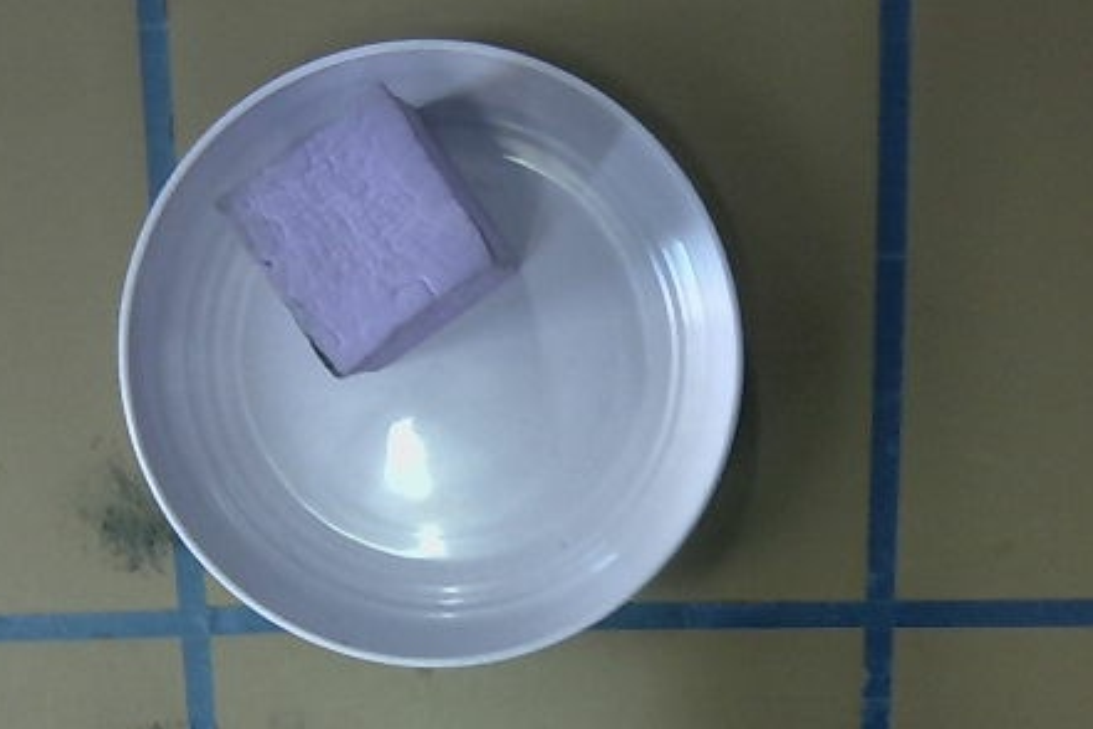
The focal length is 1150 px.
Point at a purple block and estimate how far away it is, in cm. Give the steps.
Pixel: (373, 239)
Edges: (278, 293), (458, 173)
Size in pixels = sqrt((458 - 278)^2 + (293 - 173)^2) = 216 px
Actual size ≈ 6.2 cm
Distance from the camera = focal length * actual size / size in pixels = 1150 * 6.2 / 216 = 33.0 cm
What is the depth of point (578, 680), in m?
0.402
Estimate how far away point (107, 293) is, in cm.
38.9
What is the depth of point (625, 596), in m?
0.369
